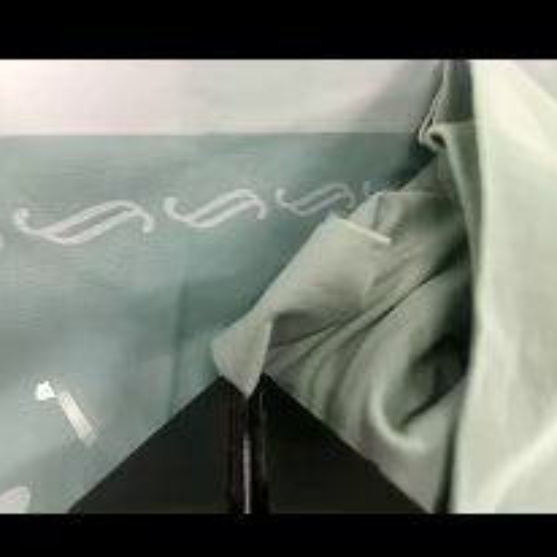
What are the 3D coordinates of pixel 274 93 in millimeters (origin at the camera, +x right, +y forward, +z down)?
(-1, 159, -45)

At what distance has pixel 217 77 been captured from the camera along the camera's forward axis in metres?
0.148

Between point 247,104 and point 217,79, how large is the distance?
10 mm

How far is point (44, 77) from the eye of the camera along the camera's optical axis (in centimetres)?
12.3

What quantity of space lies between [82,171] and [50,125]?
0.46 inches

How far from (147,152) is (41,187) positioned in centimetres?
2.4

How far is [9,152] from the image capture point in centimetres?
12.4

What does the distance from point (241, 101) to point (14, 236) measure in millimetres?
61

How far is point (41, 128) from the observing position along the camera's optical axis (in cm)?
12.7

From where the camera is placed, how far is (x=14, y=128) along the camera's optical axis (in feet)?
0.405

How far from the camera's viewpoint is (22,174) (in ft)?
0.419

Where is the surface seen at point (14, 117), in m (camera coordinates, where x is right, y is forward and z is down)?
(-0.050, 0.123, -0.031)

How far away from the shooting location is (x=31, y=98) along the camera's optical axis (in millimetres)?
123

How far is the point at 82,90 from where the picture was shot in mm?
129

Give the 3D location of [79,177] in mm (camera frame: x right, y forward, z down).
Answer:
(-42, 135, -21)

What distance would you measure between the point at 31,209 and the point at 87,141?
0.018 m

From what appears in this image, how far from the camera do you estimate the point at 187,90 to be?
14.4cm

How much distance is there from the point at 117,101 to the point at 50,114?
15 millimetres
